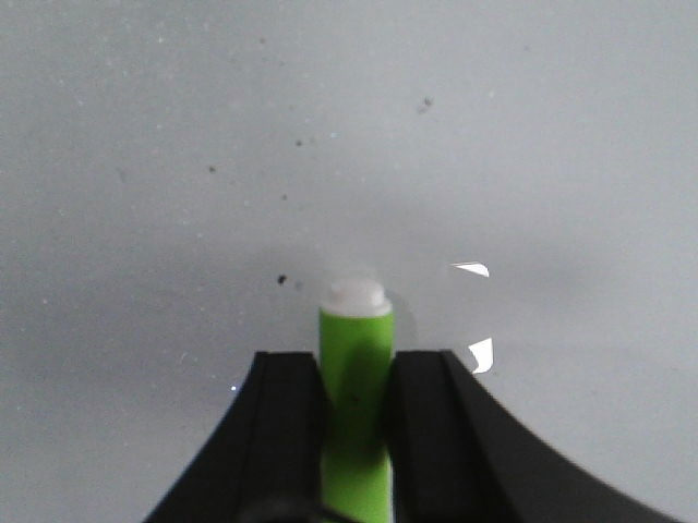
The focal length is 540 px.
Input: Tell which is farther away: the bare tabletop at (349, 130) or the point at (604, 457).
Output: Probably the point at (604, 457).
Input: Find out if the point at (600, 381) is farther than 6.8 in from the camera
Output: No
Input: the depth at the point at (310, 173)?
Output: About 12.0 cm from the camera.
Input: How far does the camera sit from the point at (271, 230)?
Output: It's roughly 12.2 cm from the lens.
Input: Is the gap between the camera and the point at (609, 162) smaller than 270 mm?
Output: Yes
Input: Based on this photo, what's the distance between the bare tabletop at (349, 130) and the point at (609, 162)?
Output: It's about 6.0 cm.
